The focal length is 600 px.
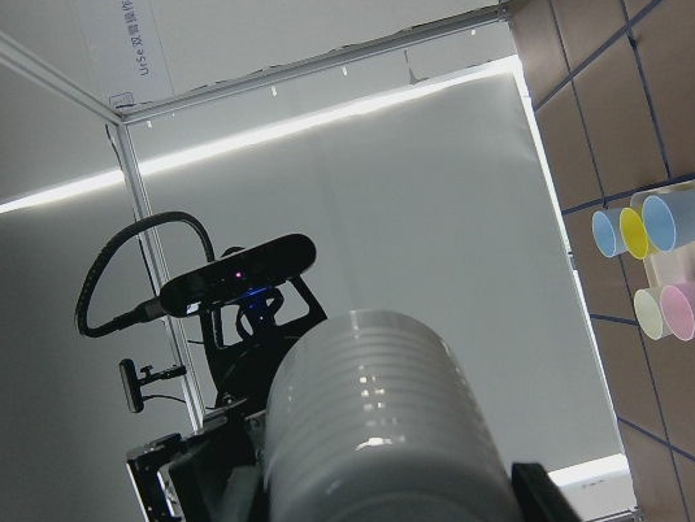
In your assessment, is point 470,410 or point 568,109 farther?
point 568,109

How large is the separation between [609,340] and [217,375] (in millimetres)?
1162

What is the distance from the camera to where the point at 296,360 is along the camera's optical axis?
183 mm

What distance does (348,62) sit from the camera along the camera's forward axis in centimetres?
141.8

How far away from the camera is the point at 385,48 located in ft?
4.61

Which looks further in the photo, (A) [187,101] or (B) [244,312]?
(A) [187,101]

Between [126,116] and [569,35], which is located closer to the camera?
[569,35]

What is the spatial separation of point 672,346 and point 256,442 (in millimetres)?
966

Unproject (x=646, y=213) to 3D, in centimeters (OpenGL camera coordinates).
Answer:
(40.1, 6.4, -81.6)

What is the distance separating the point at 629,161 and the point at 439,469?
100.8 cm

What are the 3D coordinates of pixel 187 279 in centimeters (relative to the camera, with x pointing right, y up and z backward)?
(-8.4, -1.0, -31.7)

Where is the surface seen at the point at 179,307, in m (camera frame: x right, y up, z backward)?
(-0.087, -0.024, -0.314)

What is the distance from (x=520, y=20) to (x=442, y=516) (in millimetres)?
1357

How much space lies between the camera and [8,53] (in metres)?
0.93

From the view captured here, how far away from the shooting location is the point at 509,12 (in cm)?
135.2

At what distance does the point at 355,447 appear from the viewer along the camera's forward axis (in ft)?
0.41

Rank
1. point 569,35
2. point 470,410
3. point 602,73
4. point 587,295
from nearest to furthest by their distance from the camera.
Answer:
point 470,410 → point 602,73 → point 569,35 → point 587,295

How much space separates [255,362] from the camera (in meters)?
0.29

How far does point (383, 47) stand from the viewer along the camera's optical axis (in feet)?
4.61

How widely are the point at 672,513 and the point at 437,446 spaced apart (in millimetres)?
1319

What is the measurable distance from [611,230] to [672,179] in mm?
113

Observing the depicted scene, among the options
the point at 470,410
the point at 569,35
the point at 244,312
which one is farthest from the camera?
the point at 569,35

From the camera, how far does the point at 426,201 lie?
235.0 centimetres
